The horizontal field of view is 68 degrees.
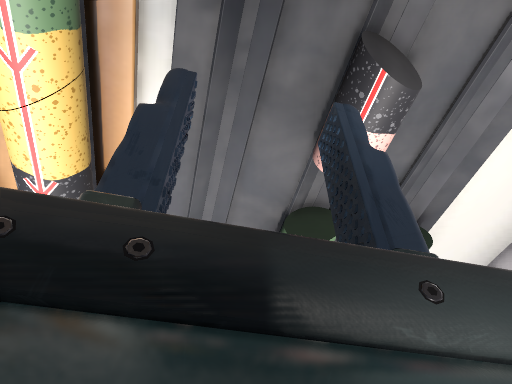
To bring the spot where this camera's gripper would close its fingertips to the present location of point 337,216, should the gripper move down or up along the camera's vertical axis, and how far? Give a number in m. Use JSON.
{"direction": "down", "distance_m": 0.040}

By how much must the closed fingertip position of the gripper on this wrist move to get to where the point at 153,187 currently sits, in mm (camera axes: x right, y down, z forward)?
(-26, 31, -60)

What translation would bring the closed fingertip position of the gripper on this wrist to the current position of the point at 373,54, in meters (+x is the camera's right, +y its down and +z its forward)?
(0.059, -0.040, 0.050)

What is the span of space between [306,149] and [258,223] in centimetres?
8.6

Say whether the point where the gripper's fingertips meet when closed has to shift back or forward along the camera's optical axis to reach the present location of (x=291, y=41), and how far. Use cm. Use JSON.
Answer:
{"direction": "forward", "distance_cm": 7.4}

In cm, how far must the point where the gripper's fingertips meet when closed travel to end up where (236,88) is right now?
10.0

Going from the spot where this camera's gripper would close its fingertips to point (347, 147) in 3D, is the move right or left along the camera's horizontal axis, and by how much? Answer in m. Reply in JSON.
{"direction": "right", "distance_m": 0.027}

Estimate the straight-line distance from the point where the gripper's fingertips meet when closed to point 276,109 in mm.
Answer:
108

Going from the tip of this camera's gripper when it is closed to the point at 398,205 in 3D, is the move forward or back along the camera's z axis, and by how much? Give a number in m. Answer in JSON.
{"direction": "back", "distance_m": 0.045}

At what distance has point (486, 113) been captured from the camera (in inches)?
10.15

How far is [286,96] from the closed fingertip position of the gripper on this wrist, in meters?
0.104

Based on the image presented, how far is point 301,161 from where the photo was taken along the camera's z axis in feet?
0.934

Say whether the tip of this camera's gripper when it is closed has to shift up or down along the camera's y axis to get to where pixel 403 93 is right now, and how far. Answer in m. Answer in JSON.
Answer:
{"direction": "up", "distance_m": 0.020}

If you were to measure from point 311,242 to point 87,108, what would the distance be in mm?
182

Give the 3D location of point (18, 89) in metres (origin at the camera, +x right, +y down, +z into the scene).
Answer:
(-0.107, -0.046, 0.172)

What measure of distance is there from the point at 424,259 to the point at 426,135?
0.226 metres

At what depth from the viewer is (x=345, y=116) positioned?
0.455 feet

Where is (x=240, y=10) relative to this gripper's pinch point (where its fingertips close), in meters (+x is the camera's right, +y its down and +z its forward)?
(-0.011, -0.067, 0.060)

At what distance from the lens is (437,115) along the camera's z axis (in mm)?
262

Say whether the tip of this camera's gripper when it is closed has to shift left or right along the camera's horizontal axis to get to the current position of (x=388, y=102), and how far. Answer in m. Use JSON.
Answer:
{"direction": "right", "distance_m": 0.069}
